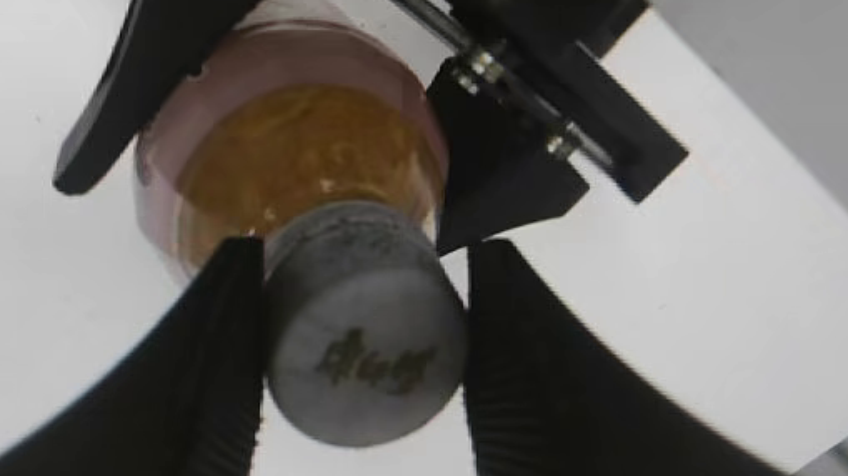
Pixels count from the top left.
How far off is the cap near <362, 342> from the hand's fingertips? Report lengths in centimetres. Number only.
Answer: 1.7
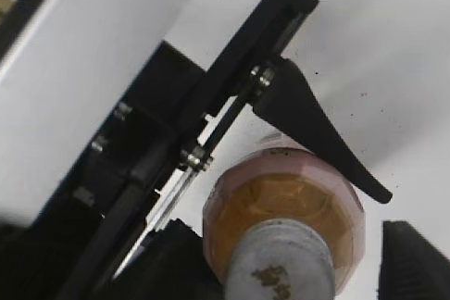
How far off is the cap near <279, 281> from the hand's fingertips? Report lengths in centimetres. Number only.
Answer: 0.8
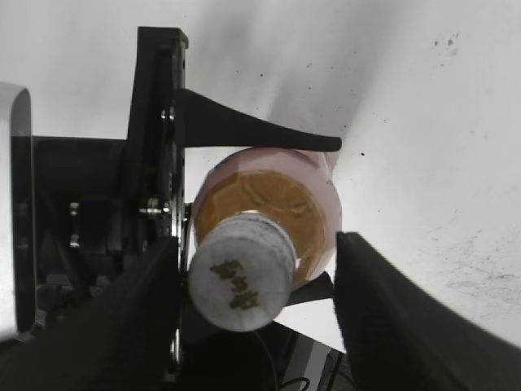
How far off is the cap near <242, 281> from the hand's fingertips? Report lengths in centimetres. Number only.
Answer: 1.3
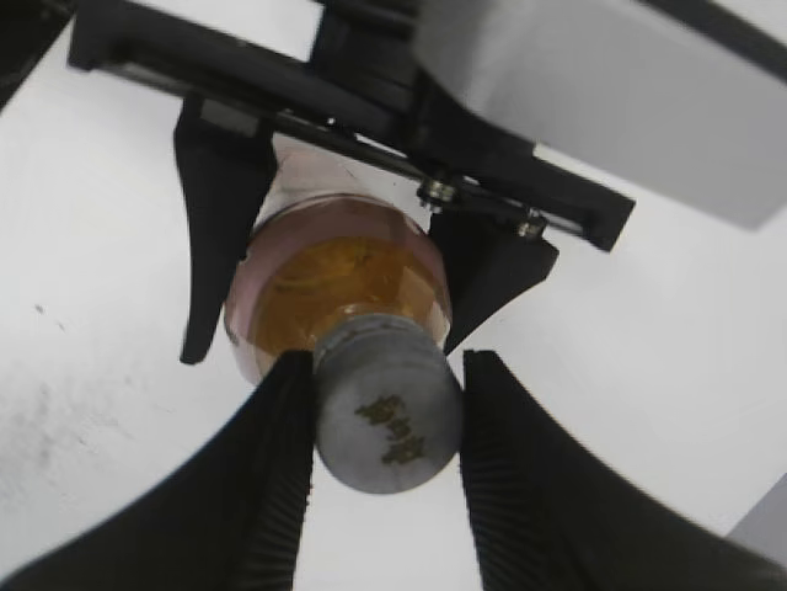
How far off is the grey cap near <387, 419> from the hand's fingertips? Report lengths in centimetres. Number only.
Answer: 1.6
